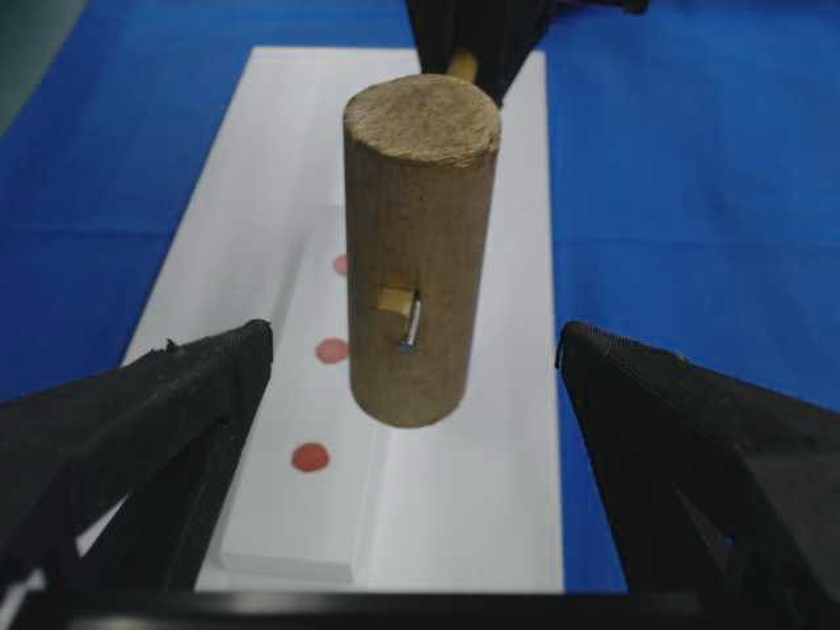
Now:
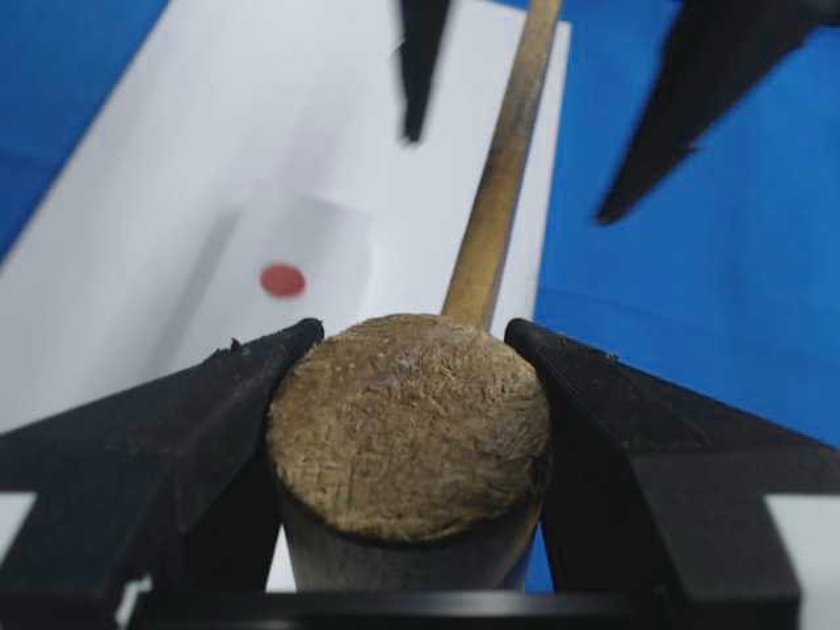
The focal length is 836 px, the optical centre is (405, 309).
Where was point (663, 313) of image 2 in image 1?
[665, 234]
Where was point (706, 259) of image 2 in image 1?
[695, 188]
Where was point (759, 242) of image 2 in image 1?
[739, 166]
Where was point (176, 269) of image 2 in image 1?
[271, 281]
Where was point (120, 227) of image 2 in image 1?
[224, 263]
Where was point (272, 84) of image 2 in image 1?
[316, 144]
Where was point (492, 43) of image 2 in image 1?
hidden
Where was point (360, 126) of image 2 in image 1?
hidden
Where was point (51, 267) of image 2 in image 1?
[180, 298]
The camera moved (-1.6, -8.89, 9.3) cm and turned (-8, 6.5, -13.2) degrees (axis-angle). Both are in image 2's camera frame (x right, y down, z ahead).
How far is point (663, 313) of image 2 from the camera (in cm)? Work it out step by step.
In image 1: (665, 234)
Lens distortion: small
With the camera's turn undone = (665, 234) rotated by (8, -6.5, 13.2) degrees = (592, 170)
Parallax in y = 170 - 313 = -143 px
Pixels from centre = 170 - 309 = -139 px
Depth = (focal length * move down - pixels from centre * move ahead) / parallax = (836 * (-8.89) - (-139) * 9.3) / (-143) = (-7432.04 - (-1292.7)) / (-143) = -6139.34 / (-143) = 42.9 cm
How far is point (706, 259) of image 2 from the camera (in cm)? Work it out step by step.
In image 1: (695, 188)
Lens distortion: small
With the camera's turn undone = (695, 188) rotated by (8, -6.5, 13.2) degrees = (631, 132)
Parallax in y = 132 - 259 = -127 px
Pixels from centre = 132 - 309 = -177 px
Depth = (focal length * move down - pixels from centre * move ahead) / parallax = (836 * (-8.89) - (-177) * 9.3) / (-127) = (-7432.04 - (-1646.1)) / (-127) = -5785.94 / (-127) = 45.6 cm
